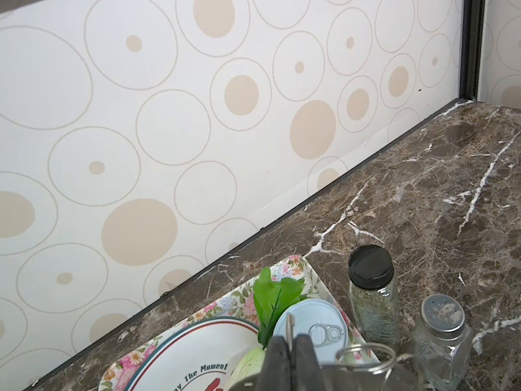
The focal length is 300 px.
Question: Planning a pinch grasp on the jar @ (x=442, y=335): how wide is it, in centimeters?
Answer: About 4.8 cm.

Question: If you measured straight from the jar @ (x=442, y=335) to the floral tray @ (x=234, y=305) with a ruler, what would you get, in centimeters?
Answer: About 26.1 cm.

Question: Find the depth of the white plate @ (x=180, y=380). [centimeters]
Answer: About 34.9 cm.

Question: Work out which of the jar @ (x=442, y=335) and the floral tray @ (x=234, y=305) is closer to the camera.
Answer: The jar.

